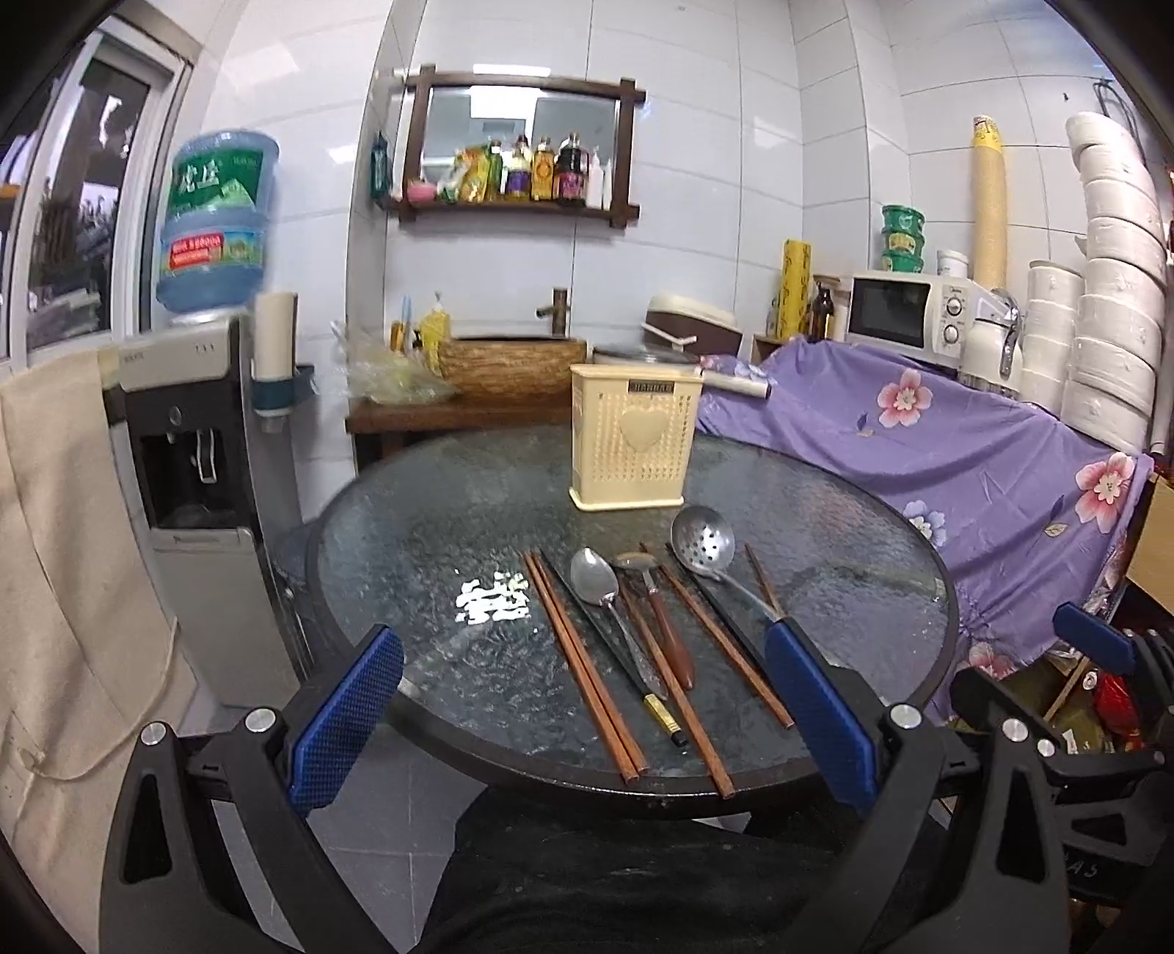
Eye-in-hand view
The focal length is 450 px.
1. is the cream perforated plastic utensil holder thinner than 200 millimeters across
Options: Yes | No
Yes
2. Which one is more distant from the lens: the microwave or the cream perforated plastic utensil holder?
Options: the microwave | the cream perforated plastic utensil holder
the microwave
3. How much is the distance from the cream perforated plastic utensil holder at (x=633, y=415) to the microwave at (x=915, y=316)?
Options: 1027 millimeters | 2205 millimeters | 4734 millimeters
1027 millimeters
